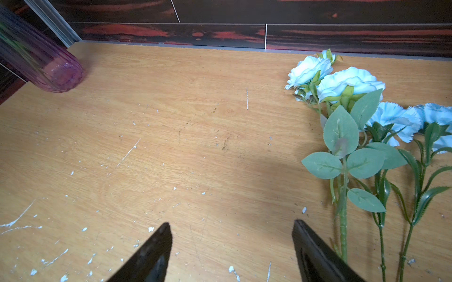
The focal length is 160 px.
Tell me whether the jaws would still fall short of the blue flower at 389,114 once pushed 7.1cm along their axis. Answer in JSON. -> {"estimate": true}
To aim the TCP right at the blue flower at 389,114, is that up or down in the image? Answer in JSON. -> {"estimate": "up"}
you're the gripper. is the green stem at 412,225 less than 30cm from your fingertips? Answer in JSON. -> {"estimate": true}
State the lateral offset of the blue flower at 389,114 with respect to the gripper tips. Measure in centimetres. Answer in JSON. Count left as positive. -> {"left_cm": -21.3}
